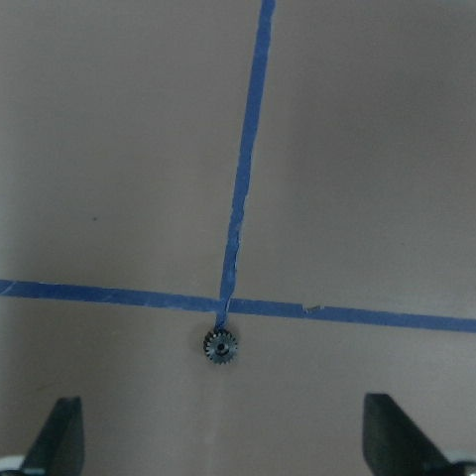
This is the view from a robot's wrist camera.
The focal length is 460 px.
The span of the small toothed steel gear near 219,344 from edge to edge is 2.3 cm.
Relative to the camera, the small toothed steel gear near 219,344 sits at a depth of 30.6 cm.
